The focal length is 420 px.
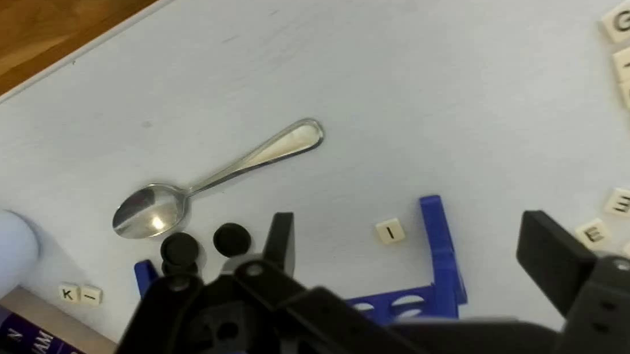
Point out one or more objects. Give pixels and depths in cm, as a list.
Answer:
- white table (419, 79): 27.6 cm
- metal spoon (270, 151): 32.1 cm

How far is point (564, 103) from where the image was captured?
26.3 centimetres

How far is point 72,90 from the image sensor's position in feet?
1.101

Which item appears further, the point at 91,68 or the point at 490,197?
the point at 91,68

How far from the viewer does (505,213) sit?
303 mm

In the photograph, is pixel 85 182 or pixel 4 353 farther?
pixel 4 353

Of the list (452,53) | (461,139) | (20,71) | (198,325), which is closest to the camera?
(198,325)

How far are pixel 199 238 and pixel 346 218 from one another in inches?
5.24

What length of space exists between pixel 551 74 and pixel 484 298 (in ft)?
0.596

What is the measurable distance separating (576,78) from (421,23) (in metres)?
0.102

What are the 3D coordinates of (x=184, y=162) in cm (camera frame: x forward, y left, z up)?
(34.1, 10.5, 1.2)

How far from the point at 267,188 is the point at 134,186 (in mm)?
118

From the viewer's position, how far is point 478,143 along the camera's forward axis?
28.6 centimetres

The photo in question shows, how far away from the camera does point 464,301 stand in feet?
1.089

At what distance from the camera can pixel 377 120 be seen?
0.964 feet

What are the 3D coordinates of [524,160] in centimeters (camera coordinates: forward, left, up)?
(28.4, -14.4, 1.1)

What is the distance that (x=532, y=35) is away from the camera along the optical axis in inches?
9.87

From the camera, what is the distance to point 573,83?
0.843 feet
